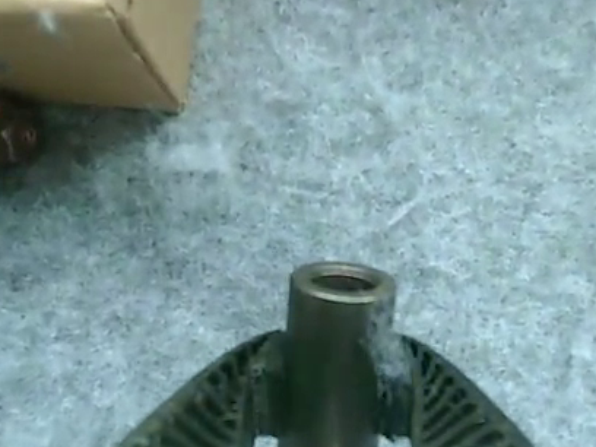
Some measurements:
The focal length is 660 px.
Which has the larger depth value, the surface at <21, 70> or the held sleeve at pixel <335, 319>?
the surface at <21, 70>
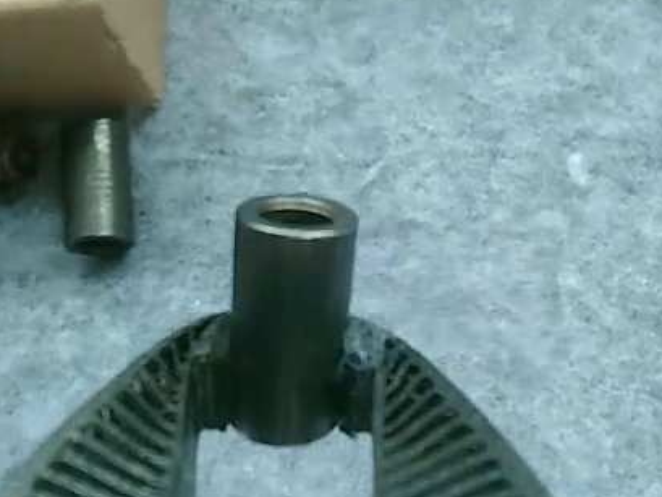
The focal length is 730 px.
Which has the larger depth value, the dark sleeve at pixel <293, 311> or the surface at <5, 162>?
the surface at <5, 162>
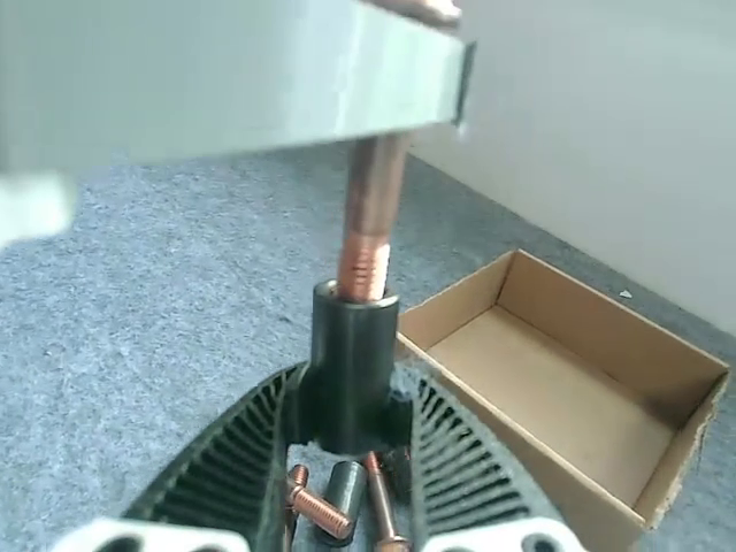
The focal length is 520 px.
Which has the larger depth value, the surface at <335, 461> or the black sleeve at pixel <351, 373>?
the surface at <335, 461>
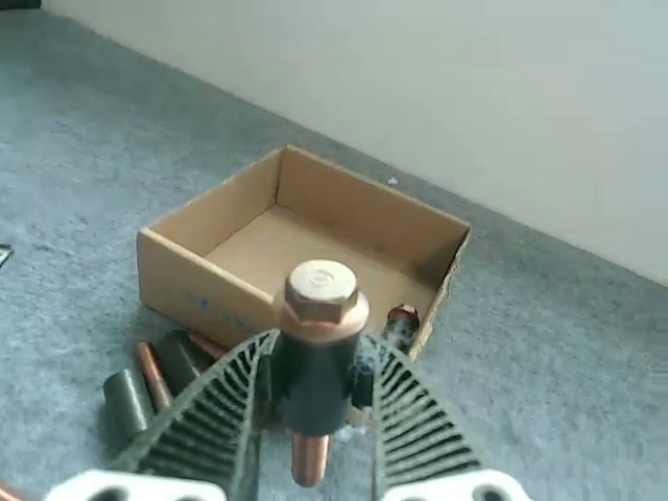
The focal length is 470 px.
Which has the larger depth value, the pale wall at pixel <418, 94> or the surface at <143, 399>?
the pale wall at pixel <418, 94>
